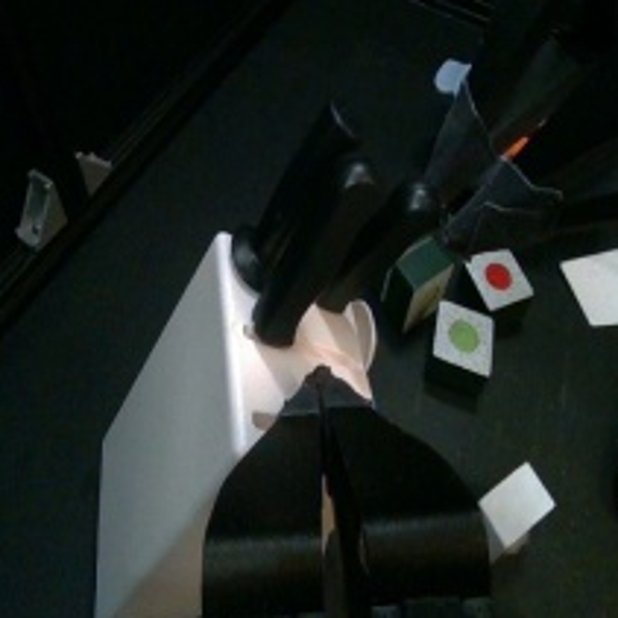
Could you estimate how far the point at (496, 528) is from the camera? Report lengths in inches. Leave out the unit.
10.5
Could you estimate how far the point at (452, 557) is from the camera? Report lengths in inches. Leave out the unit.
2.1
Could you estimate how far the point at (250, 265) is from the camera? Report lengths in inches. Leave out the unit.
6.7
Could you estimate how far the point at (92, 616) is from the camera? Report lengths in inches. Leave out the unit.
10.8
Could you estimate how far the point at (247, 411) is from the camera? Report lengths in inches. Leave out the unit.
5.9
Distance between the point at (250, 265) and the point at (247, 411) please
Report lengths in inches. Leave out the unit.
1.7
